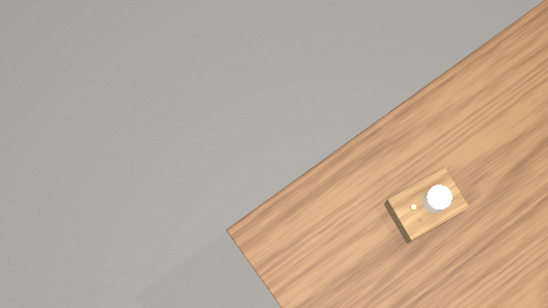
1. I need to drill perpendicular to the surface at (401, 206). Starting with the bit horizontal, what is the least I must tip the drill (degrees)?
About 89°
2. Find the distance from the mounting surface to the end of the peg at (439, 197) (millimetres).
About 44mm
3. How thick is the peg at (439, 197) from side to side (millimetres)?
About 36mm
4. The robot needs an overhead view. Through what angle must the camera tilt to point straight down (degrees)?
About 13°
